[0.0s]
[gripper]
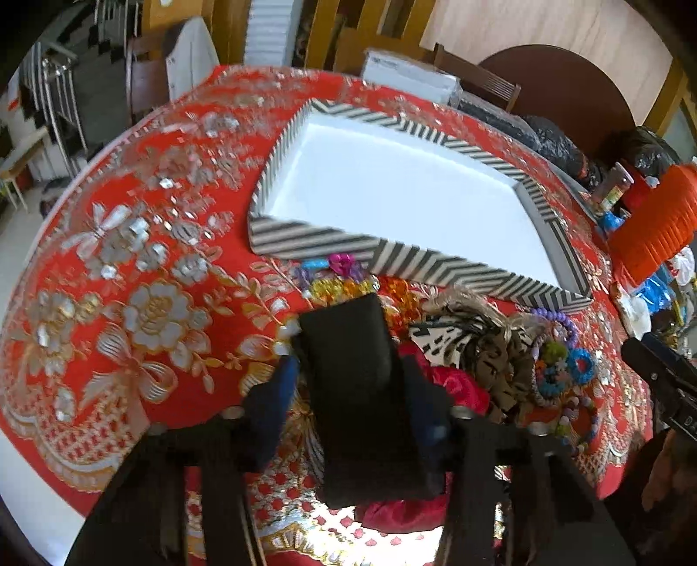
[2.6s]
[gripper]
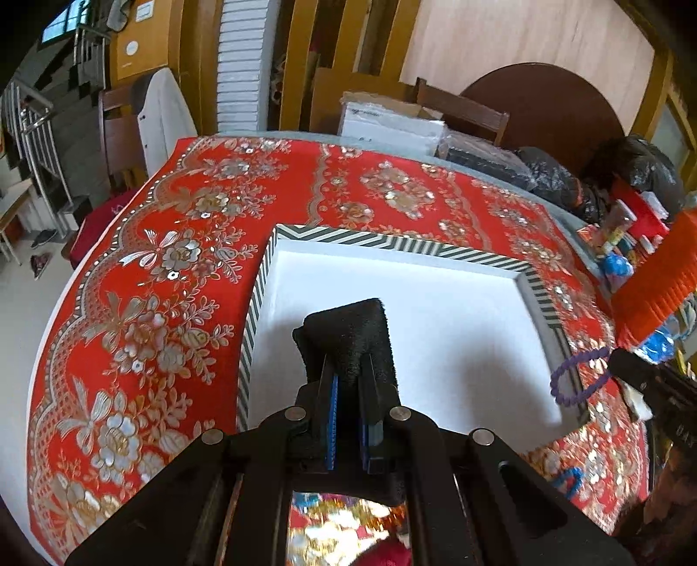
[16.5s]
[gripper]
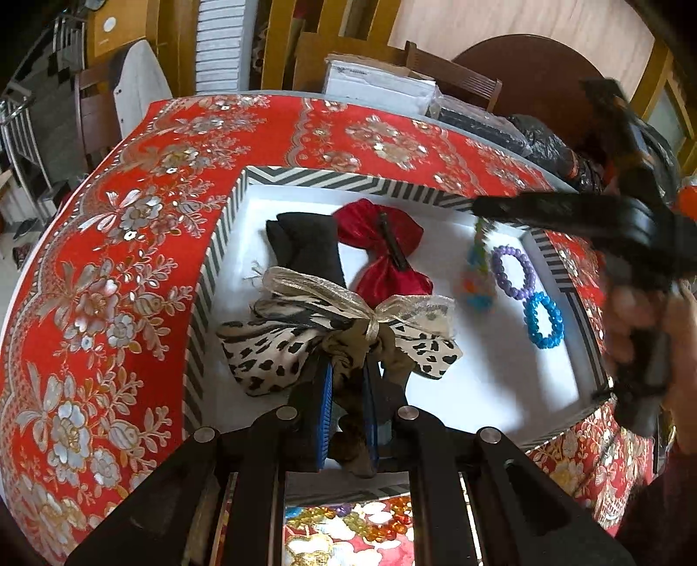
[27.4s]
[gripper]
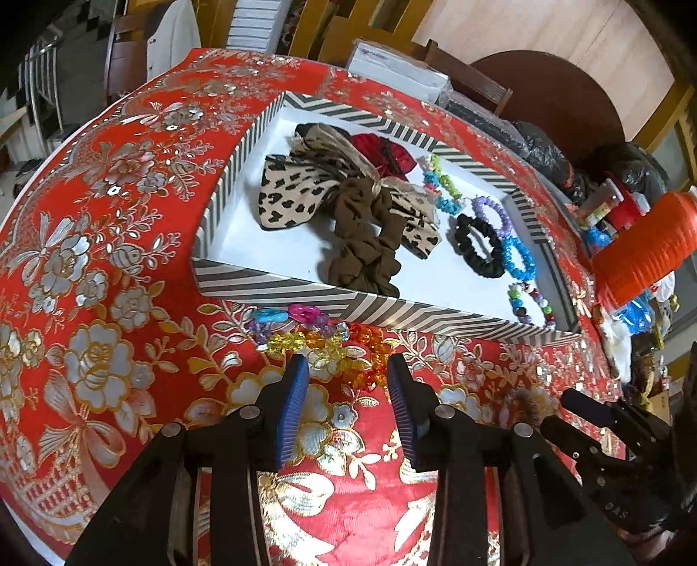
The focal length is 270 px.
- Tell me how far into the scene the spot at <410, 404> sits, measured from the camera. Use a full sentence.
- The spot at <410, 404> is at a depth of 0.080 m.
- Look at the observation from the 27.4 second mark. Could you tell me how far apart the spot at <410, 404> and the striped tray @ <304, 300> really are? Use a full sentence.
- The straight-line distance between the spot at <410, 404> and the striped tray @ <304, 300> is 0.071 m.
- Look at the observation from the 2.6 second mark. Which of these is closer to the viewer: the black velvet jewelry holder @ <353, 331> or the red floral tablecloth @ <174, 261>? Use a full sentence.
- When the black velvet jewelry holder @ <353, 331> and the red floral tablecloth @ <174, 261> are compared by distance to the camera, the closer is the black velvet jewelry holder.
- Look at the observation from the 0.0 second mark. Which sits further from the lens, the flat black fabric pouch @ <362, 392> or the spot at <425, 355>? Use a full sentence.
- Measured from the camera, the farther of the spot at <425, 355> and the flat black fabric pouch @ <362, 392> is the spot at <425, 355>.
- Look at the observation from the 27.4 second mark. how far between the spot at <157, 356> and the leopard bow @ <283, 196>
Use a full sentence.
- distance from the spot at <157, 356> to the leopard bow @ <283, 196> is roughly 0.122 m
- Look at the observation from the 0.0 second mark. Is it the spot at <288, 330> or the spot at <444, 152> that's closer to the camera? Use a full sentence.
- Between the spot at <444, 152> and the spot at <288, 330>, the nearer to the camera turns out to be the spot at <288, 330>.
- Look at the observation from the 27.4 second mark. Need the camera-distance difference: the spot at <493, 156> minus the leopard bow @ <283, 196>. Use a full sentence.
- How much farther the spot at <493, 156> is than the leopard bow @ <283, 196> from the camera: 0.301 m.
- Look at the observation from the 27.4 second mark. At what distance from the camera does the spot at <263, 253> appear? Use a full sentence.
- From where the picture was taken, the spot at <263, 253> is about 0.159 m away.
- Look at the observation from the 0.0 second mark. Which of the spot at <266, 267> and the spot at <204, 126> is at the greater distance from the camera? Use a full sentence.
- Of the spot at <266, 267> and the spot at <204, 126>, the more distant from the viewpoint is the spot at <204, 126>.
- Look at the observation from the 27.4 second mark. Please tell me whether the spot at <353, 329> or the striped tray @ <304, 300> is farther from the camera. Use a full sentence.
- Of the spot at <353, 329> and the striped tray @ <304, 300>, the one sitting further away is the spot at <353, 329>.
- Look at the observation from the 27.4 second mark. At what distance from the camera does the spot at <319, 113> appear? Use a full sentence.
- From the look of it, the spot at <319, 113> is 0.239 m from the camera.
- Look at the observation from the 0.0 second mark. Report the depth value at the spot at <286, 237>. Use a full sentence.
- The spot at <286, 237> appears at a camera distance of 0.154 m.
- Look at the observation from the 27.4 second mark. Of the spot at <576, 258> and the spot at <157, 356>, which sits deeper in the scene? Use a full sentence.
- As for the spot at <576, 258> and the spot at <157, 356>, the farther away is the spot at <576, 258>.
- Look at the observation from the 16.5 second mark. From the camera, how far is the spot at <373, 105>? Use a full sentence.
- The camera sees the spot at <373, 105> at a depth of 0.433 m.
